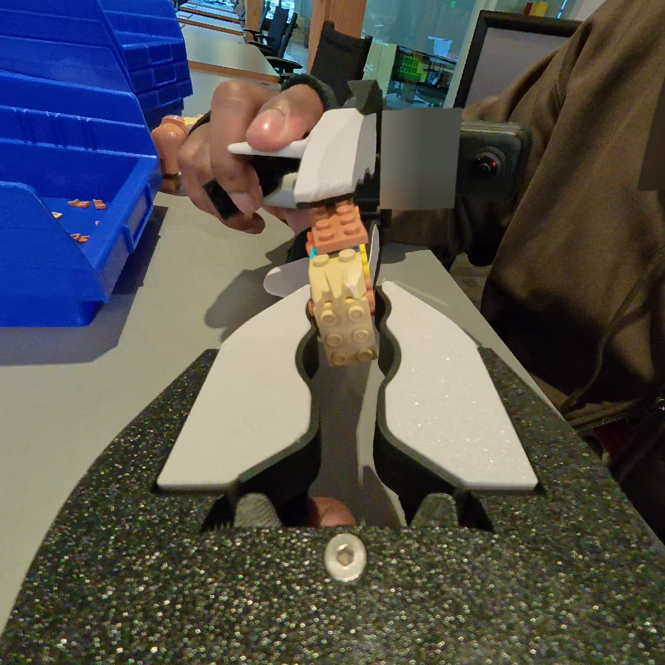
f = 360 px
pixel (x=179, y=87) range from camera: 60.0cm.
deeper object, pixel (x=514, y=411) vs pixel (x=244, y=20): Pixel (x=244, y=20).
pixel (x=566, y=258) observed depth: 29.4cm.
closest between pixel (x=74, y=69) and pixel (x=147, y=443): Pixel (x=147, y=443).
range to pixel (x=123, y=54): 45.3cm.
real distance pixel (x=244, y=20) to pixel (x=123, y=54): 551.6cm.
